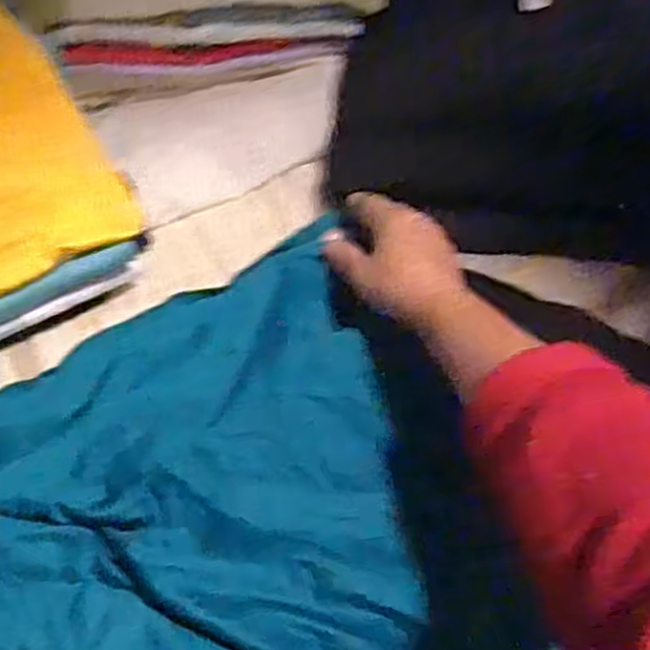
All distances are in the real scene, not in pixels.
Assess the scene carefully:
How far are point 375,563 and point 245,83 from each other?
1.431 ft

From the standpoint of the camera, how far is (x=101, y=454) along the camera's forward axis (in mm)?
450

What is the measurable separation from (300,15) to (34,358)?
14.65 inches

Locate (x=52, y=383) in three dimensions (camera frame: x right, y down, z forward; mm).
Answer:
(-198, 40, 502)

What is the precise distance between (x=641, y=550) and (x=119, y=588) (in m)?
0.27

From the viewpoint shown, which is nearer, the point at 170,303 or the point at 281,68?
the point at 170,303

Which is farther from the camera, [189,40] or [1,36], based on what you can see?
[189,40]

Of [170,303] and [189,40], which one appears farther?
[189,40]

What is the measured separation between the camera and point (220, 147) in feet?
2.20

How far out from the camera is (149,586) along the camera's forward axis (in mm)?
394

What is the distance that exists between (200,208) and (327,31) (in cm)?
18.1

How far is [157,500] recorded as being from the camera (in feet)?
1.39

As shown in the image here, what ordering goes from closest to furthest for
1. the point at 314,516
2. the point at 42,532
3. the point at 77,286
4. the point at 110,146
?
1. the point at 42,532
2. the point at 314,516
3. the point at 77,286
4. the point at 110,146

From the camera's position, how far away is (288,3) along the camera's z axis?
68.0cm

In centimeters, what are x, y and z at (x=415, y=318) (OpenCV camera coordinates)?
(5.5, -0.1, 49.0)

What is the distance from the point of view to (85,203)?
1.705ft

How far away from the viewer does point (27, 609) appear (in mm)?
387

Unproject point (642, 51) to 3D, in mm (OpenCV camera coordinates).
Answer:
(249, -212, 718)

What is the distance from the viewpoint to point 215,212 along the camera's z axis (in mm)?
648

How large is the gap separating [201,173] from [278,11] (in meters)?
0.14

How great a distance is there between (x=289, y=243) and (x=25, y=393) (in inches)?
9.42

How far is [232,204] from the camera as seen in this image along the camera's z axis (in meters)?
0.66

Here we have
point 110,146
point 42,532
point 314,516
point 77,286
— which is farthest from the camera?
point 110,146
